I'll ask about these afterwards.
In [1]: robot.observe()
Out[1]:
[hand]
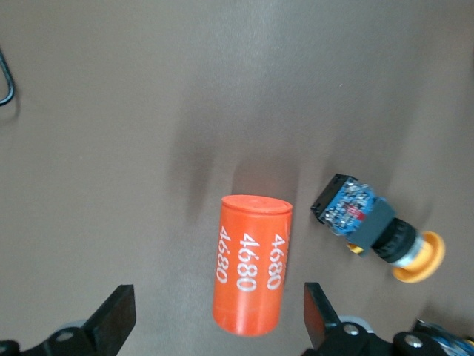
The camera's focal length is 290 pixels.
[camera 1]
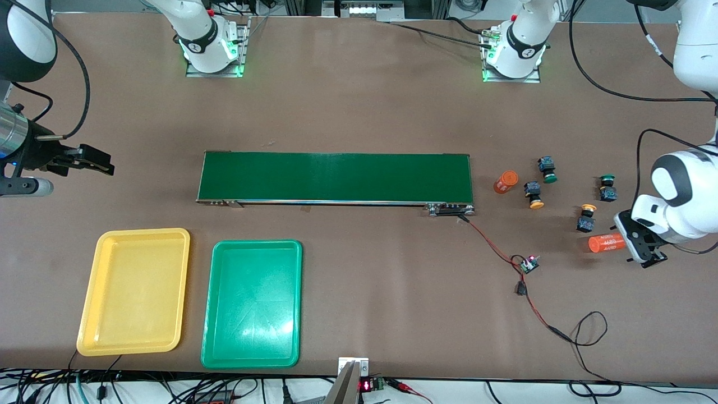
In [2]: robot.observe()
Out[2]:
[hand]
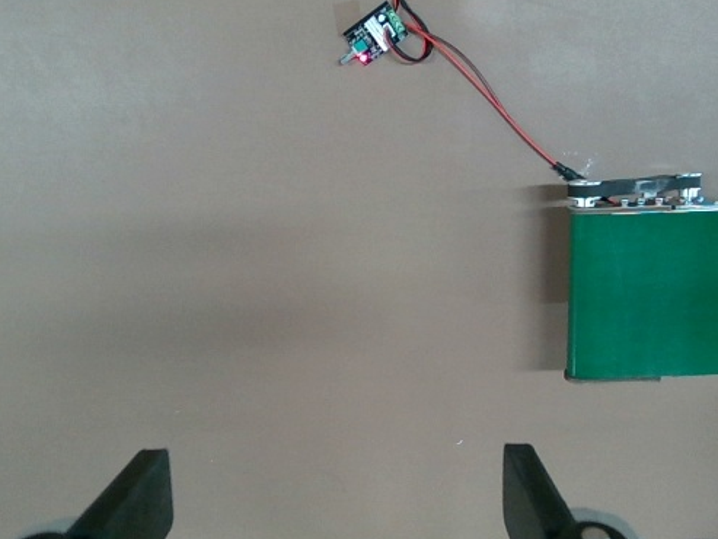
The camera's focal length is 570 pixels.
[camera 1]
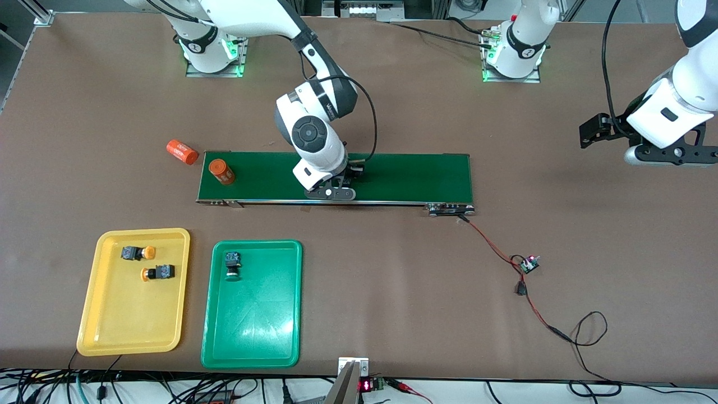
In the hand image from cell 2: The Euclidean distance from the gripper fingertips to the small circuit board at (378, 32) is 423 mm.
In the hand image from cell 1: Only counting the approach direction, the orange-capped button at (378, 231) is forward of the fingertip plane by 18 mm.
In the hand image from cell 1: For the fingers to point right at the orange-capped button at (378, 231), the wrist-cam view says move up.
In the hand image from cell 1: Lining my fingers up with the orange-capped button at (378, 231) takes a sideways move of 98 mm to the right.
